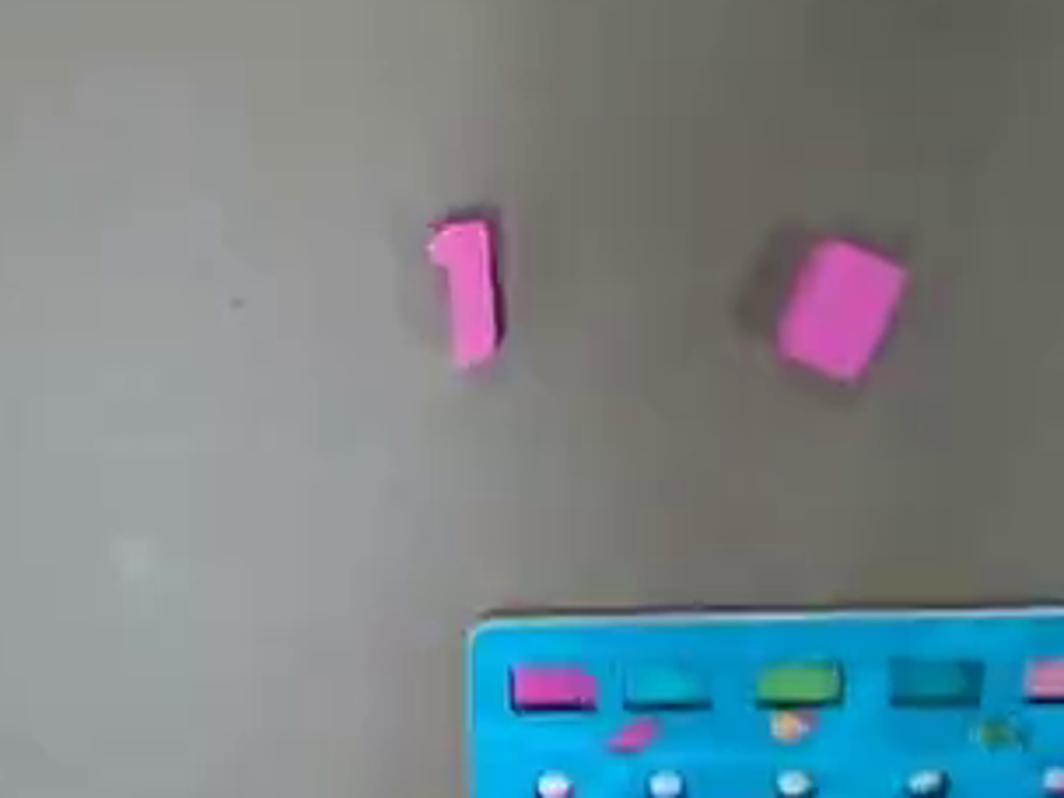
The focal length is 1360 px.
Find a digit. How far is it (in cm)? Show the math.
Pixel: (470, 292)
Endpoints: (460, 218), (469, 365)
Size in the image = sqrt((469 - 460)^2 + (365 - 218)^2) = 147 px
True size ≈ 3.9 cm
Distance = focal length * true size / size in the image = 1360 * 3.9 / 147 = 36.1 cm
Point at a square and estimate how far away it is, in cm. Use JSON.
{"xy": [838, 306], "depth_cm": 35.7}
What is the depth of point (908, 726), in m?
0.394
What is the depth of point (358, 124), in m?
0.363
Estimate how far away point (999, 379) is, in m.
0.373
